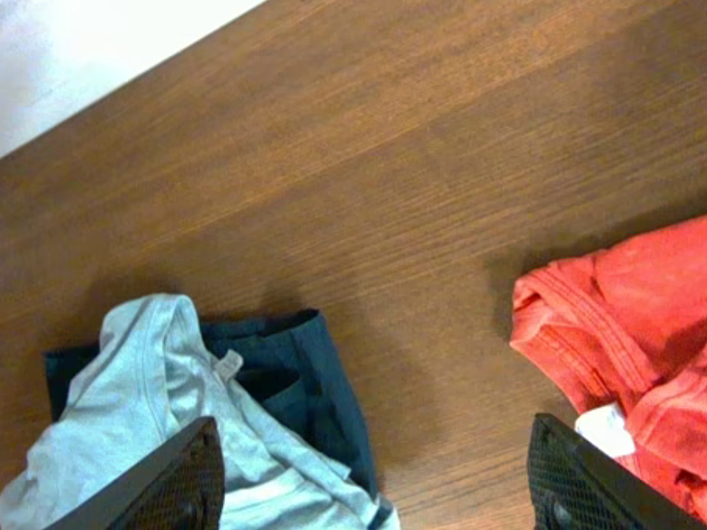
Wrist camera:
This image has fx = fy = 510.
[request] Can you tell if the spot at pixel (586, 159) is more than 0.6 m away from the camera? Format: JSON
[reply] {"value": false}
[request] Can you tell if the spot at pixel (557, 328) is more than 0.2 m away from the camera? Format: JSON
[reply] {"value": true}
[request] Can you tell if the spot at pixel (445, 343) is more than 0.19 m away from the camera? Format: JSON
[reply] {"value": true}
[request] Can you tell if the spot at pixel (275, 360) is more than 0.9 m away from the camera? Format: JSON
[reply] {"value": false}
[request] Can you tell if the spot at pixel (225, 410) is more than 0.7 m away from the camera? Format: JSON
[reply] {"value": false}
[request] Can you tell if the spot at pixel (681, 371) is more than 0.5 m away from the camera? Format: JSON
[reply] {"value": false}
